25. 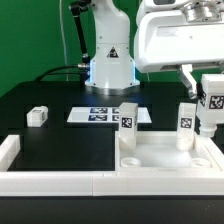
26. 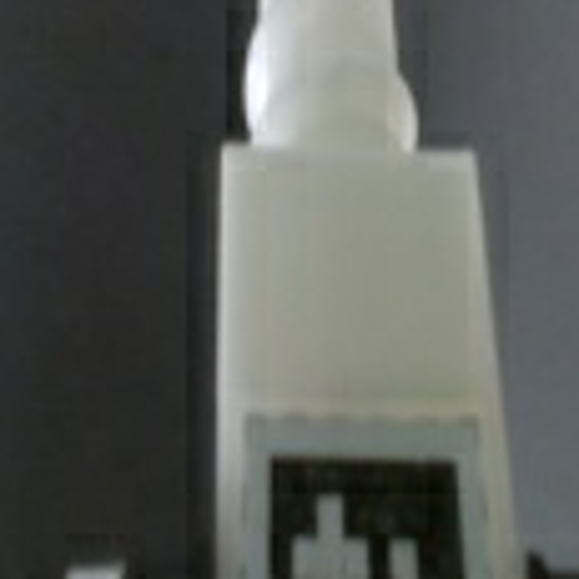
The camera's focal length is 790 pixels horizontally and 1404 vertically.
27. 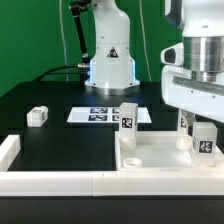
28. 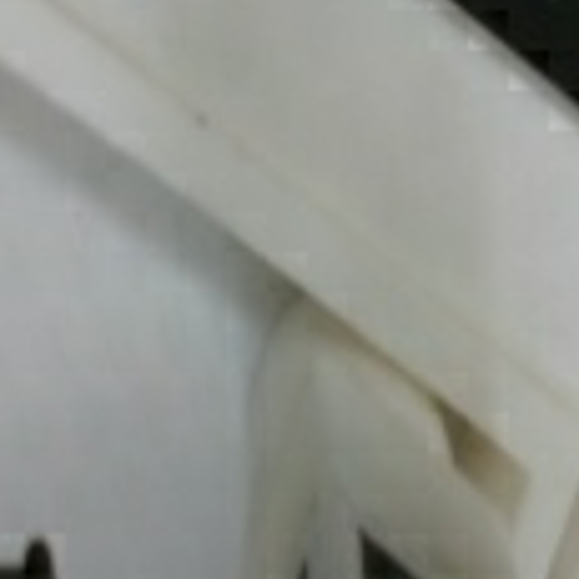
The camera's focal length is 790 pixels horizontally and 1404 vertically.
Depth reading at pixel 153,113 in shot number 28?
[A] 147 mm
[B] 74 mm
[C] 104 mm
[C]
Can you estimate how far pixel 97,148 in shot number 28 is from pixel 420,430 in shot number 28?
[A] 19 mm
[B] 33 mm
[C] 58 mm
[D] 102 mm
[C]
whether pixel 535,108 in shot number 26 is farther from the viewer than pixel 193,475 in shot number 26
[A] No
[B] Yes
[A]
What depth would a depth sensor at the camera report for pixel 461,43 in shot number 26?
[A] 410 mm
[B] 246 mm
[B]
